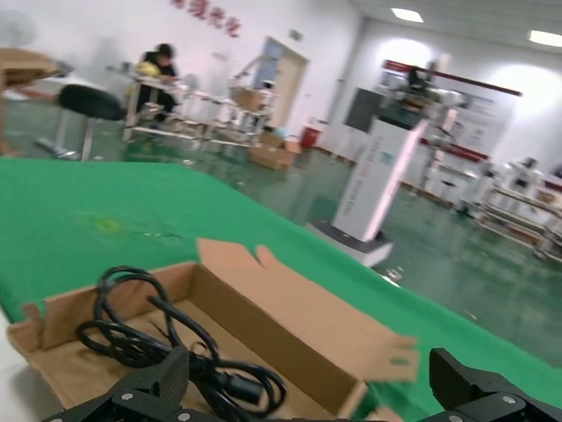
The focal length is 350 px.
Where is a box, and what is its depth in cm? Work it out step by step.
Position in the image: (248, 100)
Opposite edges: (233, 97), (261, 102)
Span in the image = √((261 − 233)² + (102 − 97)²) = 28 px
Real span ≈ 44.8 cm
Depth = focal length × real span ÷ span in the image = 350 × 44.8 ÷ 28 = 560.0 cm
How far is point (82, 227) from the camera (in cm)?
51.6
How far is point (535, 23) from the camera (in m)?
5.230
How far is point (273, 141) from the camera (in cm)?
537.9
